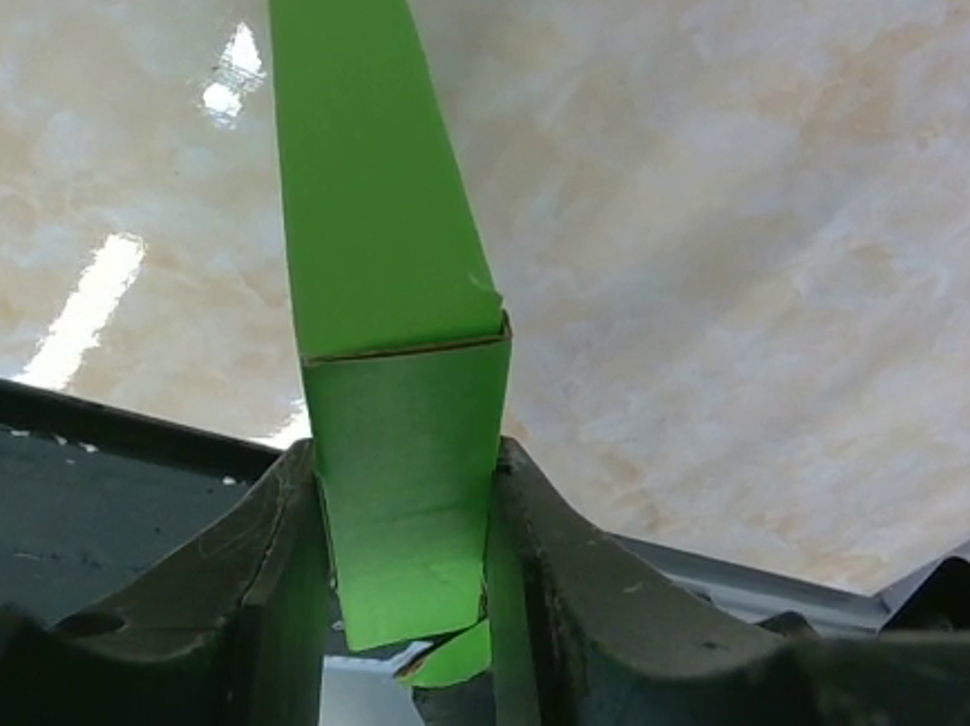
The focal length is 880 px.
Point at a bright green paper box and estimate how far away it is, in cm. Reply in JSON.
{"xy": [401, 325], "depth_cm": 10.6}
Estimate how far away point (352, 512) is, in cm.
12.8
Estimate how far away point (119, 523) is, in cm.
32.9
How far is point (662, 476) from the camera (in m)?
0.400
